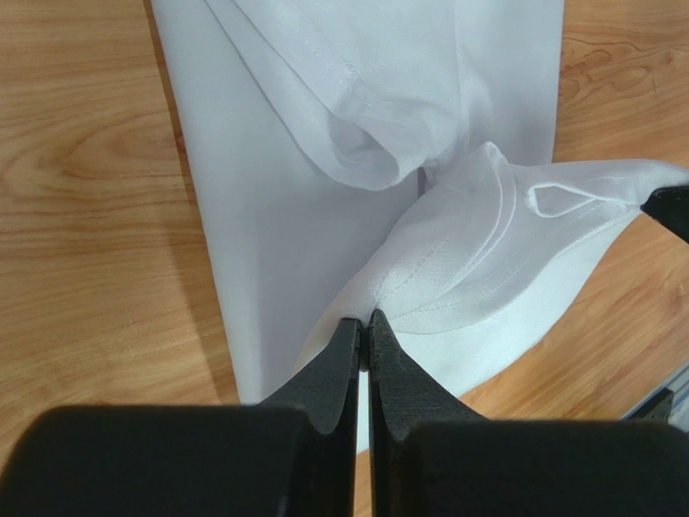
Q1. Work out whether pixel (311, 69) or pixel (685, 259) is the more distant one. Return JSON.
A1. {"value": "pixel (685, 259)"}

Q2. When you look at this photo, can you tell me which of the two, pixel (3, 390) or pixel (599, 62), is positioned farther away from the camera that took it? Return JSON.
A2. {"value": "pixel (599, 62)"}

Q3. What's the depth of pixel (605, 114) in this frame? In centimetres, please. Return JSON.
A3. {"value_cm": 32.1}

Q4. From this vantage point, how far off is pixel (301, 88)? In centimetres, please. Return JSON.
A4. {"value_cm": 19.3}

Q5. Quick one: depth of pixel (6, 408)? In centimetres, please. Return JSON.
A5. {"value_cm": 17.5}

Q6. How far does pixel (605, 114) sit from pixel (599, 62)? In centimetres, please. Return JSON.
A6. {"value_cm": 3.7}

